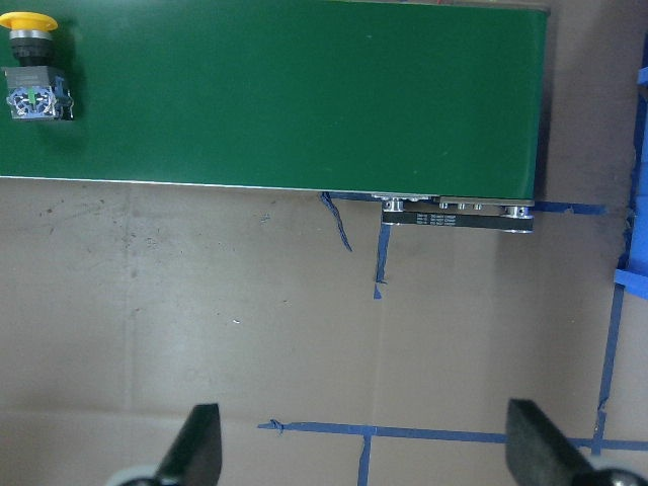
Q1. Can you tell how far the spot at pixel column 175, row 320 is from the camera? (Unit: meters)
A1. It's 0.47 meters away.

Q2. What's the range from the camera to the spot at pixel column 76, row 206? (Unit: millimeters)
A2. It's roughly 460 millimeters from the lens.

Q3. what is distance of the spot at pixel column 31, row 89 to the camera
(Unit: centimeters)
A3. Roughly 36 centimeters from the viewpoint.

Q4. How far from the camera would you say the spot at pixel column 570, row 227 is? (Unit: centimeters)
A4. Around 46 centimeters.

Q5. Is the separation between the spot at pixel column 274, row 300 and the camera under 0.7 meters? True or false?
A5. True.

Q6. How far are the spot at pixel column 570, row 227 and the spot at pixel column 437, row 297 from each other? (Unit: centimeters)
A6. 15 centimeters

